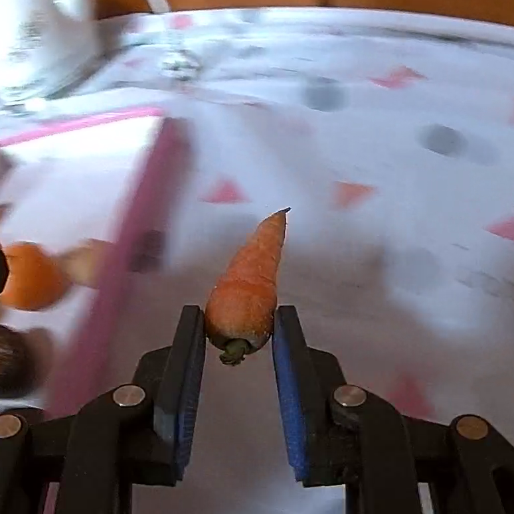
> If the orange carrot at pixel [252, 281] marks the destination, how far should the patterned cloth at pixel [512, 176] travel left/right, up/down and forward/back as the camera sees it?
17.8 cm left, then 4.3 cm down, then 10.6 cm back
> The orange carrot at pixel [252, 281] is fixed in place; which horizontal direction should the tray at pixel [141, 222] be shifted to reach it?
Right
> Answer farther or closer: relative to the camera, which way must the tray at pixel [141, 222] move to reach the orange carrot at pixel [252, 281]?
Closer
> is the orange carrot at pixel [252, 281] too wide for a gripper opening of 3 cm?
No
